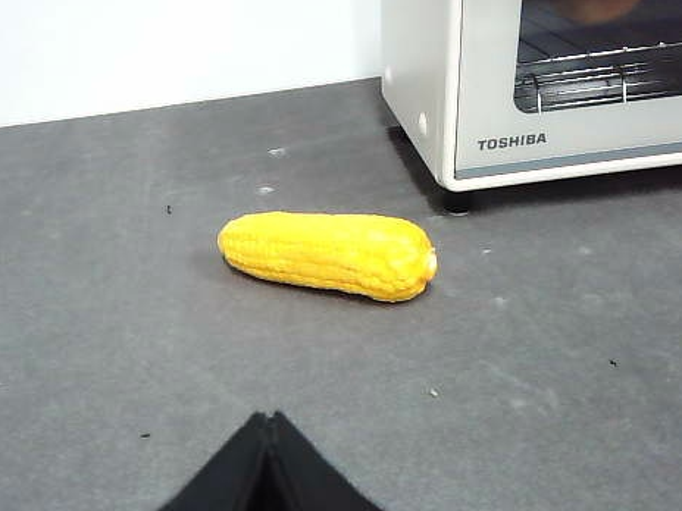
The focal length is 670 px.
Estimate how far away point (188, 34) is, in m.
0.701
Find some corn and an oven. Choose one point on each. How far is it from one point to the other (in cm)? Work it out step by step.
Corn: pixel (327, 256), depth ≈ 36.7 cm
Oven: pixel (578, 59), depth ≈ 37.8 cm
Difference in the image plane ≈ 18.1 cm
Depth difference = 37.8 − 36.7 = 1.1 cm
Distance = √(difference in the image plane² + depth difference²) = √(18.1² + 1.1²) = 18.1 cm
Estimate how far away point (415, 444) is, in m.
0.284
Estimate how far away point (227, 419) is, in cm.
31.2
